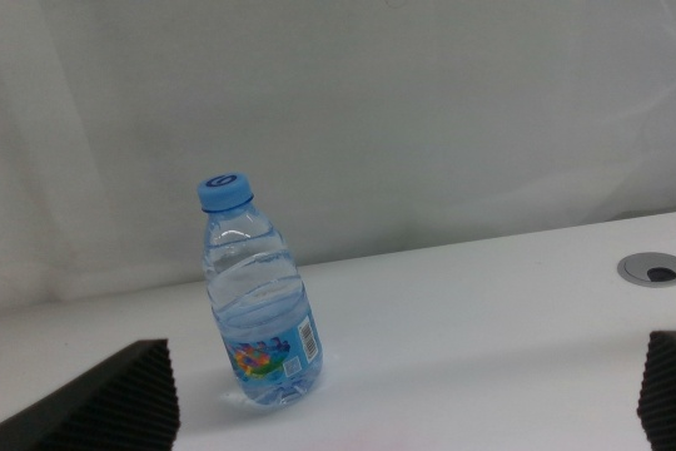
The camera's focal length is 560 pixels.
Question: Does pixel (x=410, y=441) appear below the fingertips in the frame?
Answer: Yes.

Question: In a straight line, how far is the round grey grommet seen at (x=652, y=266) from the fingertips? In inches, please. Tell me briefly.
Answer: Something like 17.2 in.

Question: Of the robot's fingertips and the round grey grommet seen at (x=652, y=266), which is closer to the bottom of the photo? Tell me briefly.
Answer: The robot's fingertips are nearer the bottom of the photo than the round grey grommet seen at (x=652, y=266).

